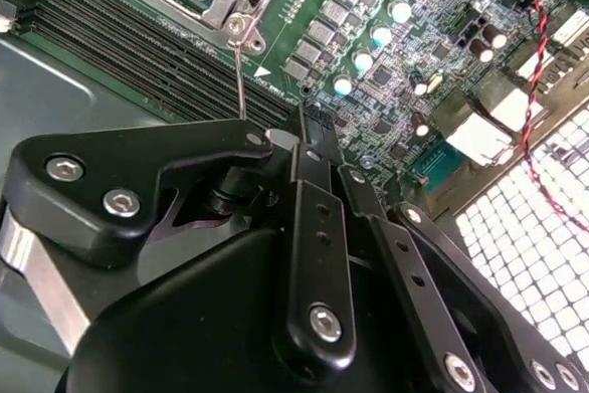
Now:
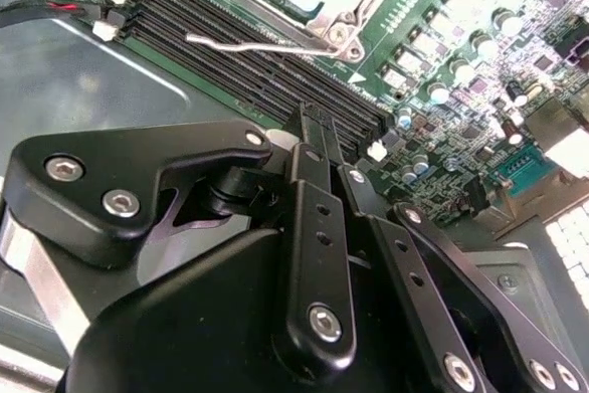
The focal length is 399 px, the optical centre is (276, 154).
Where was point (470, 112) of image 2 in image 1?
[379, 105]
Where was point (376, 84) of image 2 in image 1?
[282, 78]
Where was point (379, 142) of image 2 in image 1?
hidden
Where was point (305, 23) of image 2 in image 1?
[201, 14]
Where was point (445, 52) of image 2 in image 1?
[345, 43]
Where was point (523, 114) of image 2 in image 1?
[430, 106]
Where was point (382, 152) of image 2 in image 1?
hidden
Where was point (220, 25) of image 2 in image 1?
[121, 18]
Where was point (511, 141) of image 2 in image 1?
[418, 132]
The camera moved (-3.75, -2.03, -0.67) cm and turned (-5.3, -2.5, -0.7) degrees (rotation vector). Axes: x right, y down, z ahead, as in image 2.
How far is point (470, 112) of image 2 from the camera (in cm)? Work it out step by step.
In image 1: (379, 105)
Lens distortion: small
Without the rotation = (379, 105) rotated by (5.3, 2.5, 0.7) degrees = (400, 68)
Shift in x = 400 - 470 = -70 px
Pixels from centre = 400 - 276 = 124 px
Depth = (focal length · move right - pixels from centre · move ahead) / shift = (399 · (-3.75) - 124 · (-0.67)) / (-70) = (-1496.25 - (-83.08)) / (-70) = -1413.17 / (-70) = 20.2 cm
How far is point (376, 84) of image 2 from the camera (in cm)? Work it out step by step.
In image 1: (282, 78)
Lens distortion: small
Without the rotation = (282, 78) rotated by (5.3, 2.5, 0.7) degrees = (301, 39)
Shift in x = 301 - 376 = -75 px
Pixels from centre = 301 - 276 = 25 px
Depth = (focal length · move right - pixels from centre · move ahead) / shift = (399 · (-3.75) - 25 · (-0.67)) / (-75) = (-1496.25 - (-16.75)) / (-75) = -1479.5 / (-75) = 19.7 cm
